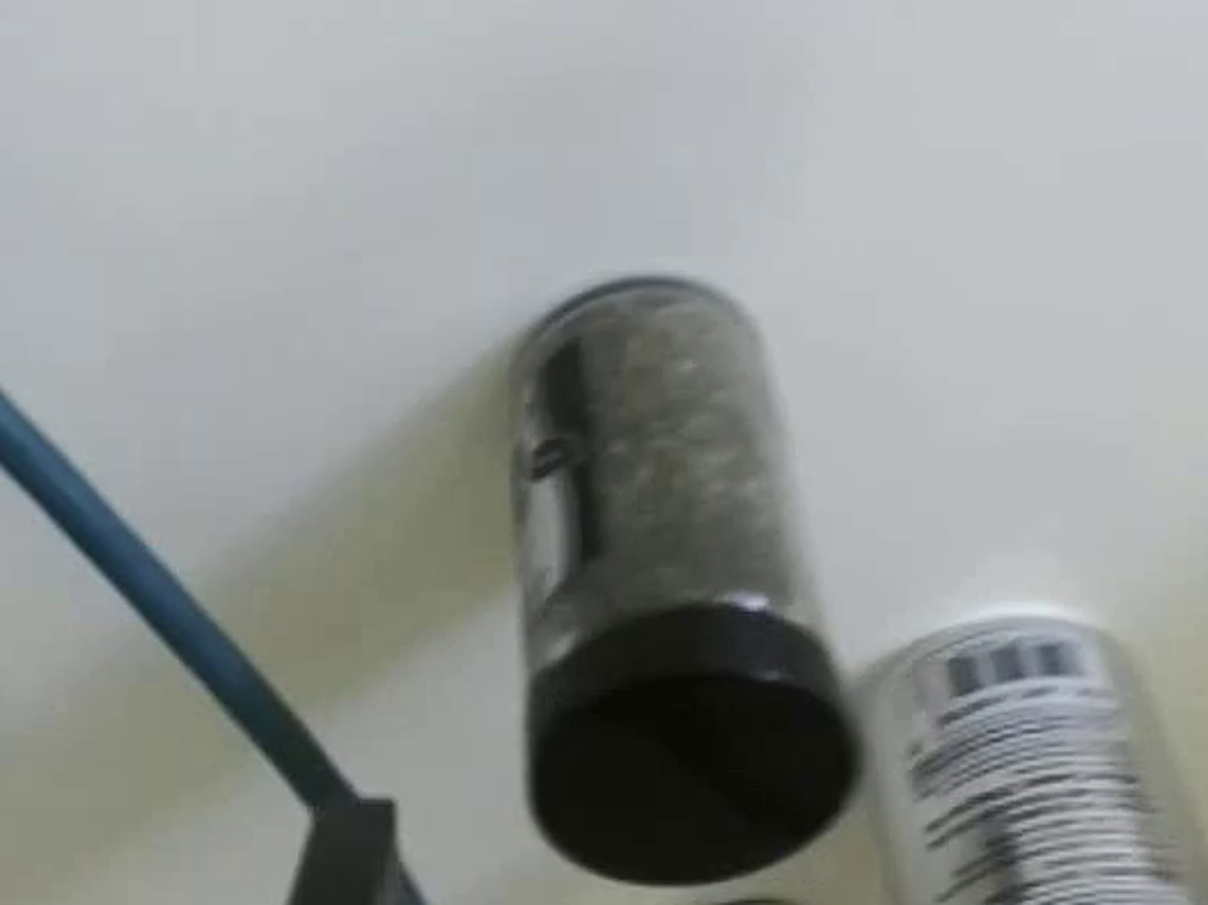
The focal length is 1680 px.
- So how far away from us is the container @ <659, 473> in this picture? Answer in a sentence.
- The range from the camera to the container @ <659, 473> is 0.235 m.
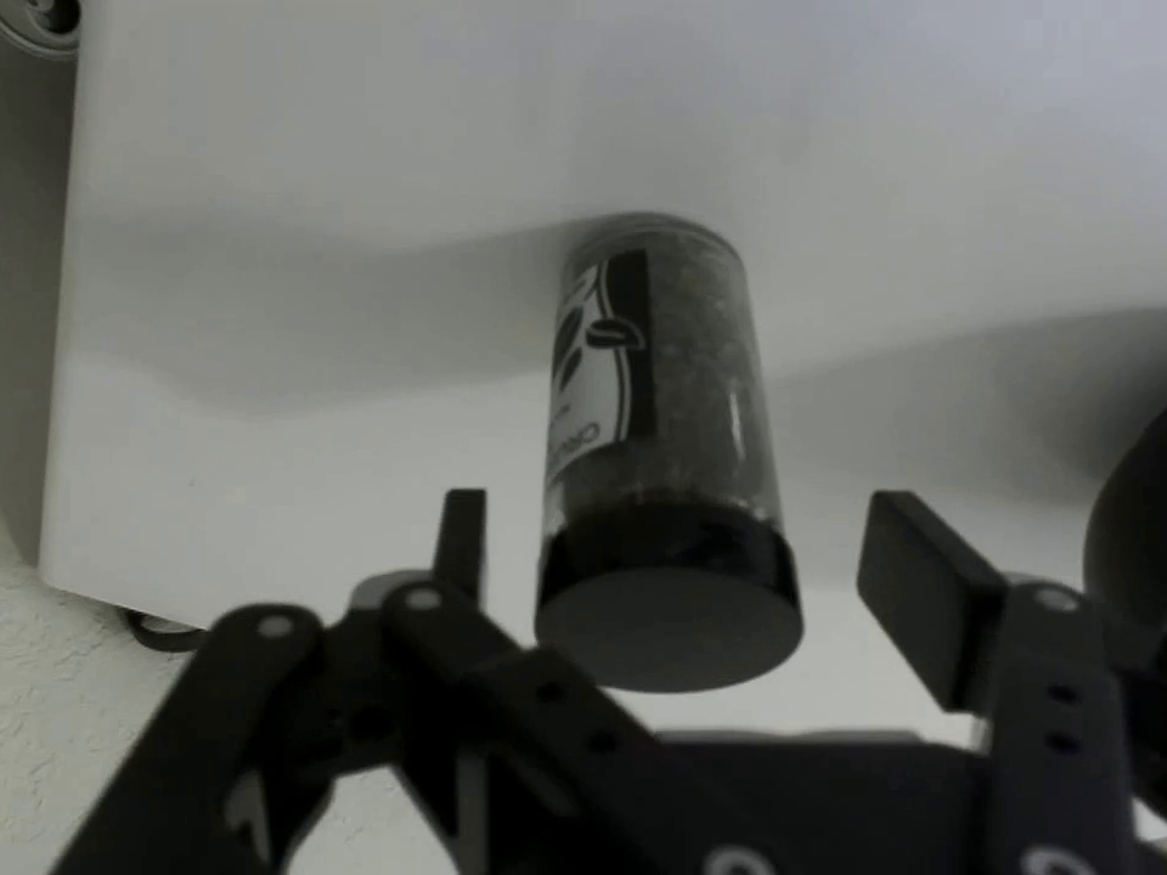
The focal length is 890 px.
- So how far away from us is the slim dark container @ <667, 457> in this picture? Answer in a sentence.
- The range from the camera to the slim dark container @ <667, 457> is 0.148 m.
